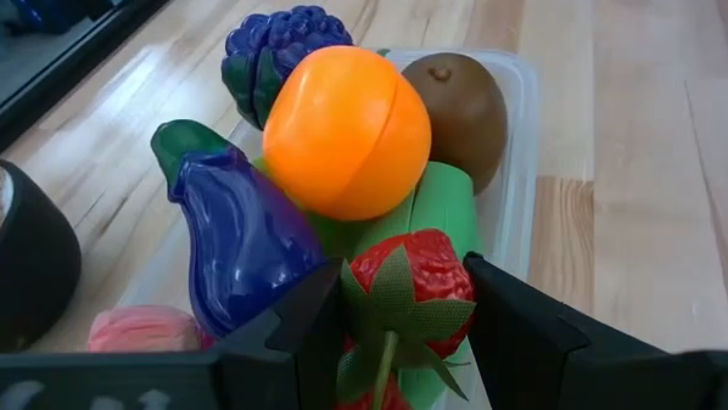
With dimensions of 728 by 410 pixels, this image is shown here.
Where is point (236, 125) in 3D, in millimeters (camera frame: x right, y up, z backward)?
(-85, 53, -265)

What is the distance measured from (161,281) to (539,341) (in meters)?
0.189

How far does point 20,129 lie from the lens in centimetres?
31.2

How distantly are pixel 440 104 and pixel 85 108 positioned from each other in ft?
1.023

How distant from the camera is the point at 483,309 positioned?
0.284ft

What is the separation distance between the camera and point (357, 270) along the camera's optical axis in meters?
0.093

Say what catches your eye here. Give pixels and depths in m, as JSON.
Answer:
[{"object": "purple eggplant", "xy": [241, 237], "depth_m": 0.099}, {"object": "brown kiwi", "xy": [460, 105], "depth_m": 0.142}, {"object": "orange fruit", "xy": [346, 132], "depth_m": 0.107}]

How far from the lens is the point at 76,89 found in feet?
1.121

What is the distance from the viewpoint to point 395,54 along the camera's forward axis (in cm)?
27.8

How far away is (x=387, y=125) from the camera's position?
4.28 inches

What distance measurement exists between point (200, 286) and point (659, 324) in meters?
0.157

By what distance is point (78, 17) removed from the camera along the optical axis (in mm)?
2673

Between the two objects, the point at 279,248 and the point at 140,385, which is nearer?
the point at 140,385

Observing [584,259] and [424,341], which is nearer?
[424,341]

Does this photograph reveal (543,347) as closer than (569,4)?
Yes

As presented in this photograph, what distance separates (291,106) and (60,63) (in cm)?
33.8

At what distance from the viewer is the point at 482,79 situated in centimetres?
14.8

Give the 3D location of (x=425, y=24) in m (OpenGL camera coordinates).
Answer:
(0.046, 0.134, -0.294)
